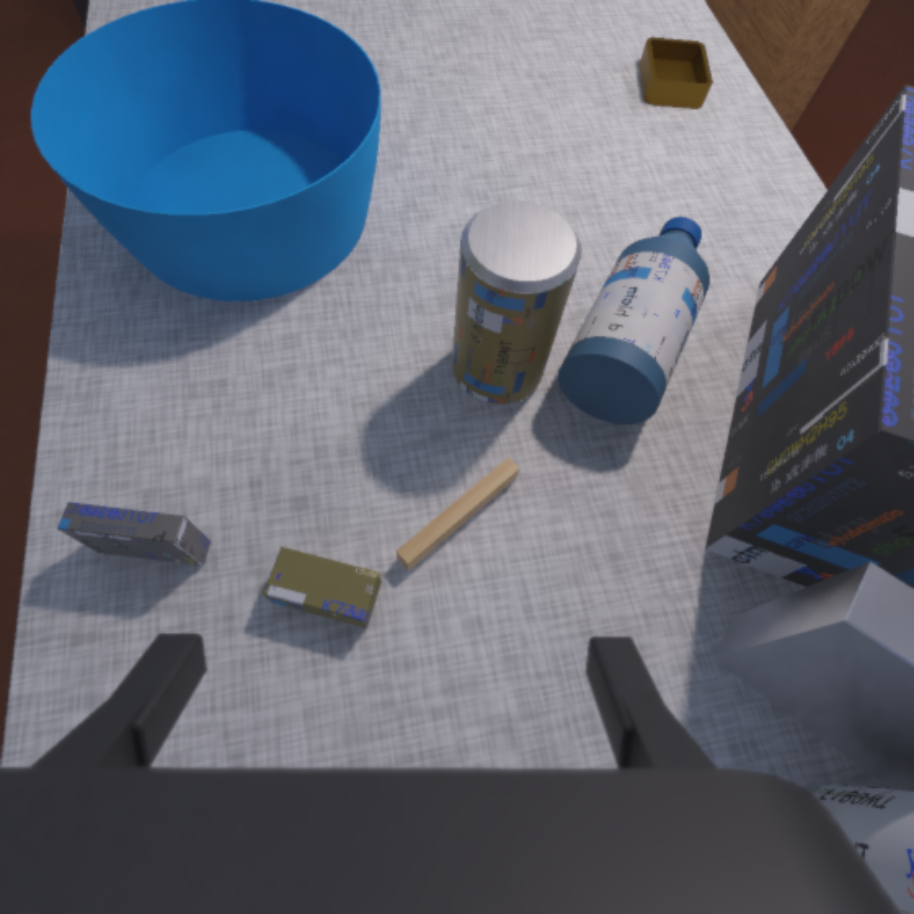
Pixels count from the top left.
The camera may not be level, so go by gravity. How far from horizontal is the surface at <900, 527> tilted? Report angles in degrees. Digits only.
90
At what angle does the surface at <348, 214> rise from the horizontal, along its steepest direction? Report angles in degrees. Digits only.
79
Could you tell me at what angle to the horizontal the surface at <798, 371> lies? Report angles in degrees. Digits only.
90
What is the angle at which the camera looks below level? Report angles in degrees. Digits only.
64
